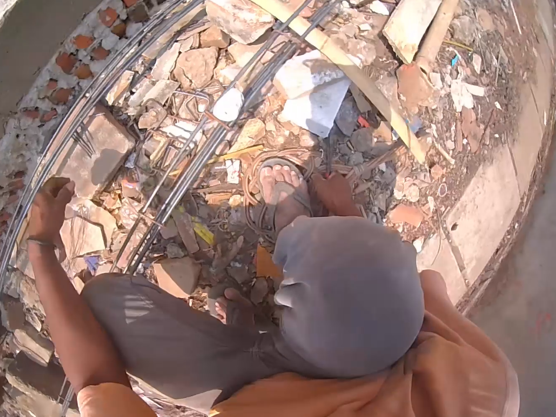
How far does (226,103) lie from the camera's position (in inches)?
15.28

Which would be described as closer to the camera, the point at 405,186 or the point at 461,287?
the point at 405,186

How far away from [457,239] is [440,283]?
0.75 meters

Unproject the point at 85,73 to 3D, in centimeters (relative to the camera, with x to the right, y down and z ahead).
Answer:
(-41.6, -31.3, 39.3)

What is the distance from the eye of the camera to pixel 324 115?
49.0 centimetres

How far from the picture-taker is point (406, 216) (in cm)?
75.3

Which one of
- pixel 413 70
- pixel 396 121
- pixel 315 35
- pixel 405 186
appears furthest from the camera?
pixel 405 186

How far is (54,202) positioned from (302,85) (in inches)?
18.66

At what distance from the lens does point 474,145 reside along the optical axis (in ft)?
2.38

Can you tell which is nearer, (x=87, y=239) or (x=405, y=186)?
(x=87, y=239)

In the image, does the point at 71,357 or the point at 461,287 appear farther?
the point at 461,287

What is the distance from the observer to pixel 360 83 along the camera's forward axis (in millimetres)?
450

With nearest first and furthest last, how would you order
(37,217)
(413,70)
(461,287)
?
1. (37,217)
2. (413,70)
3. (461,287)

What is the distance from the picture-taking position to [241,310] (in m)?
0.63

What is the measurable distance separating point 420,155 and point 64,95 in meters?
0.81

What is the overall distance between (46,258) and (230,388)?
0.34 meters

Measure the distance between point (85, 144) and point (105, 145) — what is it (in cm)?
5.2

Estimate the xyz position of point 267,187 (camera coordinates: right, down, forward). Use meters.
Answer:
(-0.023, -0.045, 0.555)

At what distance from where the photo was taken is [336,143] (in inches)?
24.38

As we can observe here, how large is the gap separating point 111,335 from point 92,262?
1.264 ft

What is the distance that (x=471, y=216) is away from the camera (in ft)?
2.70

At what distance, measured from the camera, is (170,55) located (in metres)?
0.46

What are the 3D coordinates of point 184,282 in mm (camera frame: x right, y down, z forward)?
(-229, 184, 589)
